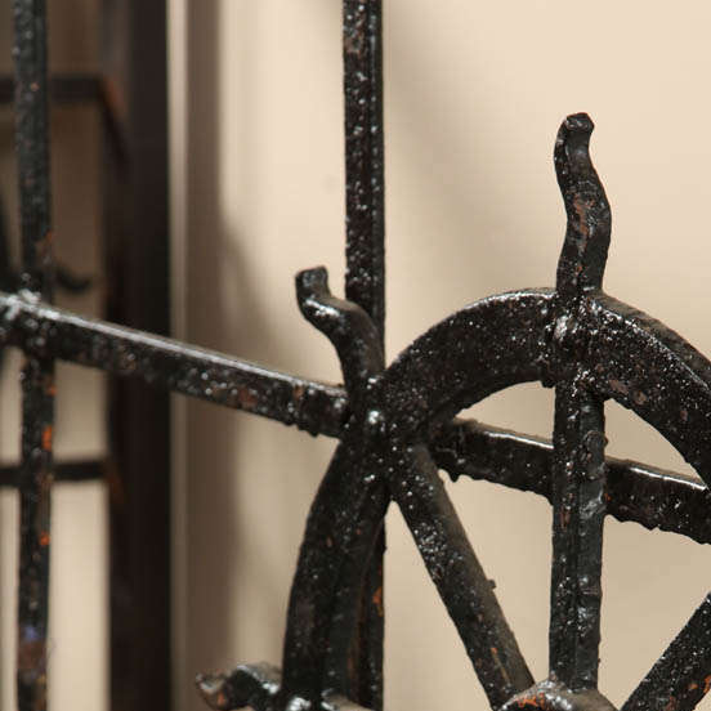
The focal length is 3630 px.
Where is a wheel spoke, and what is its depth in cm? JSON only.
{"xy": [576, 533], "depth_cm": 111.1}
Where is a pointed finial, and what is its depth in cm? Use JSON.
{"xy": [581, 210], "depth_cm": 109.6}
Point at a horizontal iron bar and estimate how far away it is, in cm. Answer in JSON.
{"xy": [622, 481], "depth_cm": 111.1}
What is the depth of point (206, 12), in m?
1.514
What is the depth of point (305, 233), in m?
1.402
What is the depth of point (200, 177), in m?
1.498
